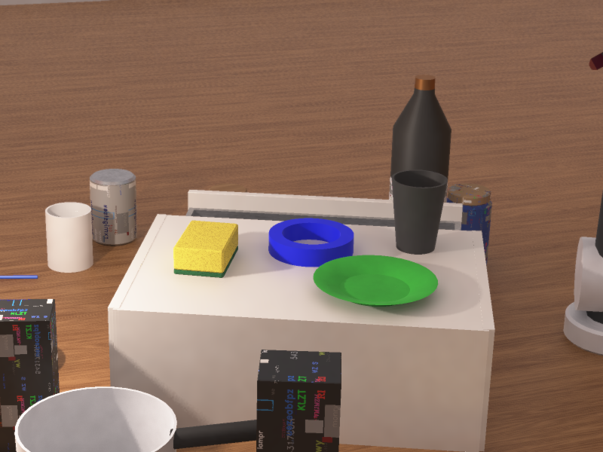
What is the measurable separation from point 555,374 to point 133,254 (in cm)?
71.4

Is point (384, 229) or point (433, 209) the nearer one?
point (433, 209)

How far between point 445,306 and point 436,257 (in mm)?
151

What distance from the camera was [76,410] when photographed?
144.4 cm

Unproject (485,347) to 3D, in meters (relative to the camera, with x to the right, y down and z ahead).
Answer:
(0.210, 0.139, 1.466)

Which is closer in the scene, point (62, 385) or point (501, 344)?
point (62, 385)

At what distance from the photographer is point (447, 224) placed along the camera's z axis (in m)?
1.89

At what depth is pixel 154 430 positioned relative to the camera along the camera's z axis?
1438 millimetres

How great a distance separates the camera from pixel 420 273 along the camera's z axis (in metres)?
1.57

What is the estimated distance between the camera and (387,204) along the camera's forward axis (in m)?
1.89

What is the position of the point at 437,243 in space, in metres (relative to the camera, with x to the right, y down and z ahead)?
(0.180, 0.023, 1.703)

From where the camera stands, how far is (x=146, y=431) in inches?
56.95

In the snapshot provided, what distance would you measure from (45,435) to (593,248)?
0.78 metres

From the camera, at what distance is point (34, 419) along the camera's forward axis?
1405mm

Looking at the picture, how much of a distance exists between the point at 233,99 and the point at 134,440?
155.0cm

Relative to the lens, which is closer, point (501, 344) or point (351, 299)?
point (351, 299)

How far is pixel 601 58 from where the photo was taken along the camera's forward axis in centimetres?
189.2
